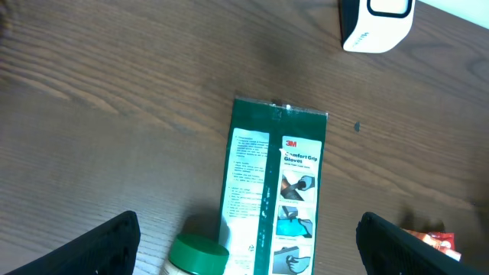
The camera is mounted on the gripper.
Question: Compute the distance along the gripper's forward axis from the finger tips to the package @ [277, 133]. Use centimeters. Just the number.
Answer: 24.8

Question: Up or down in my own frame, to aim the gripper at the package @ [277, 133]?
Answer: down

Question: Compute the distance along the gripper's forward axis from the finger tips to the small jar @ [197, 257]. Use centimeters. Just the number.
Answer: 10.3

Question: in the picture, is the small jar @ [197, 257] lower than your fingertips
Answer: yes

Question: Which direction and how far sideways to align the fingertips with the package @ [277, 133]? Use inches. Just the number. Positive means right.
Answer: 1.7

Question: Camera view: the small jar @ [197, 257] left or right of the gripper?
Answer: left

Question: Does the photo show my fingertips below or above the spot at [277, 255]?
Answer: above

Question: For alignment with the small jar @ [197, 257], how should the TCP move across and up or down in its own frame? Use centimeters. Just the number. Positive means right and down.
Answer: -5.0, 15.0

